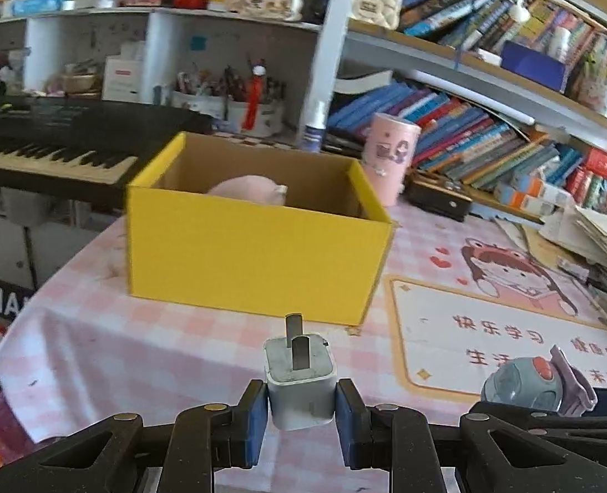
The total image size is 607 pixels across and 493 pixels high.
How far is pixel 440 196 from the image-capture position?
76.7 centimetres

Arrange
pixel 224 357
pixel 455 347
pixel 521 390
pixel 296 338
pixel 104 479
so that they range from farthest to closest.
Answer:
1. pixel 455 347
2. pixel 224 357
3. pixel 521 390
4. pixel 296 338
5. pixel 104 479

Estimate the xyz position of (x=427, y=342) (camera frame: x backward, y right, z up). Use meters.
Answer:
(-0.412, 0.130, -0.099)

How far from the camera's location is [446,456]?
0.275 feet

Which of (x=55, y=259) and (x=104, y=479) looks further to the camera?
(x=55, y=259)

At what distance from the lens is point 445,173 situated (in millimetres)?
902

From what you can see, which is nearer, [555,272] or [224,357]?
[224,357]

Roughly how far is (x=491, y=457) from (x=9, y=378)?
18.65 inches

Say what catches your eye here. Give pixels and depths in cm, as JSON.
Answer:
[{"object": "black electronic keyboard", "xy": [8, 140], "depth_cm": 68.8}, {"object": "pink checked worktop", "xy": [169, 345], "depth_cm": 33.5}, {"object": "white two-prong plug adapter", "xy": [301, 386], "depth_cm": 12.5}, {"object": "pink checked tablecloth", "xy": [125, 328], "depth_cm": 34.1}]

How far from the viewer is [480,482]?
6.7 cm

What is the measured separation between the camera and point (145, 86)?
0.875 metres

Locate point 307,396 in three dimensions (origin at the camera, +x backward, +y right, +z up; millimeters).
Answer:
(-127, 1, -48)

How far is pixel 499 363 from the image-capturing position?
1.321 ft

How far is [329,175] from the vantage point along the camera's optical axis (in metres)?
0.544

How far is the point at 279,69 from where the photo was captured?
1.009 metres

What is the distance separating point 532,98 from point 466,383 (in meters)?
0.766

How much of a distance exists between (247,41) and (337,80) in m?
0.362

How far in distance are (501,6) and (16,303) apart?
1.329m
